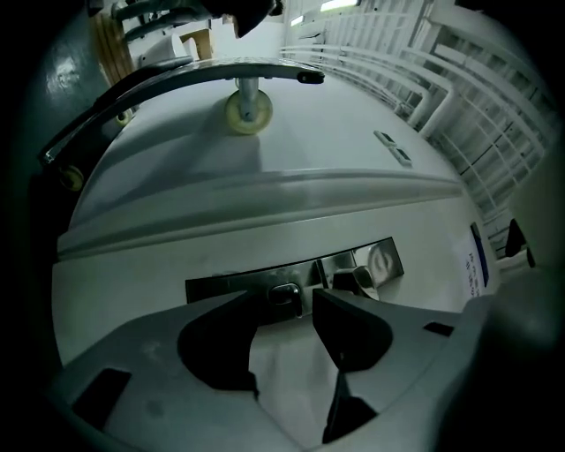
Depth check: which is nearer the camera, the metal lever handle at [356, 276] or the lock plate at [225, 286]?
the metal lever handle

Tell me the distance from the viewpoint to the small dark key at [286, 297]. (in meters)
0.145 meters

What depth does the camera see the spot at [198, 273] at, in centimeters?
15.5 centimeters

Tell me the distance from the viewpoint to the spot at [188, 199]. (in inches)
8.3 inches

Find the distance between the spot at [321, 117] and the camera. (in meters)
0.434 meters

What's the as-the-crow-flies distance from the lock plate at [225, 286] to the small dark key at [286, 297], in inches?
2.9 inches

